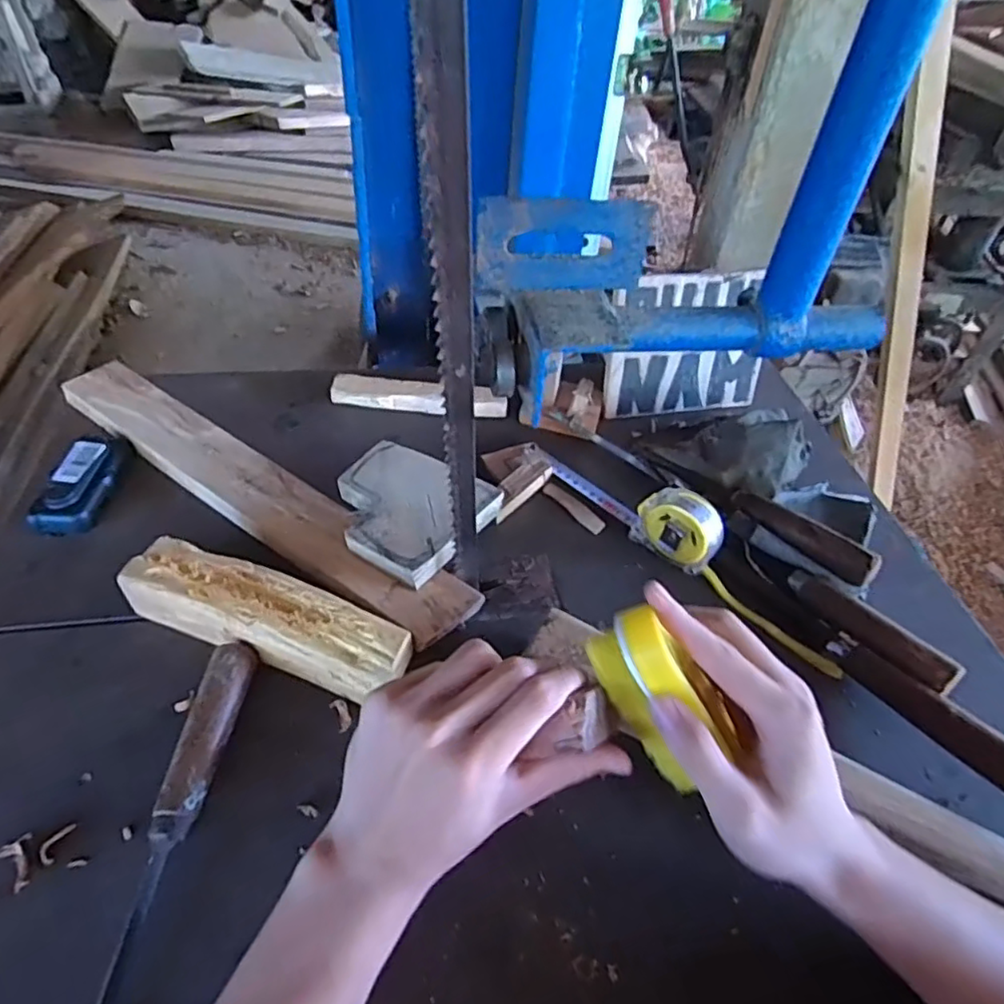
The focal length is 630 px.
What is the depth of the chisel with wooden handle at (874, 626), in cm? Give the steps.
Edge pixels: (739, 495), (955, 684)
True size ≈ 22.9 cm
Size in the image = √((955 - 739)² + (684 - 495)²) = 287 px
Depth = focal length × true size / size in the image = 630 × 22.9 / 287 = 50.3 cm
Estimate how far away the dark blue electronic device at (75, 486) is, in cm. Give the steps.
Edge pixels: (108, 438), (50, 535)
True size ≈ 9.8 cm
Size in the image = √((108 - 50)² + (535 - 438)²) = 113 px
Depth = focal length × true size / size in the image = 630 × 9.8 / 113 = 54.6 cm
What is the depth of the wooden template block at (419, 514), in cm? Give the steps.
Edge pixels: (359, 458), (482, 529)
True size ≈ 11.6 cm
Size in the image = √((482 - 359)² + (529 - 458)²) = 142 px
Depth = focal length × true size / size in the image = 630 × 11.6 / 142 = 51.5 cm
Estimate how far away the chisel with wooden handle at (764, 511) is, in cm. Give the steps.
Edge pixels: (599, 436), (870, 584)
True size ≈ 28.3 cm
Size in the image = √((870 - 599)² + (584 - 436)²) = 309 px
Depth = focal length × true size / size in the image = 630 × 28.3 / 309 = 57.7 cm
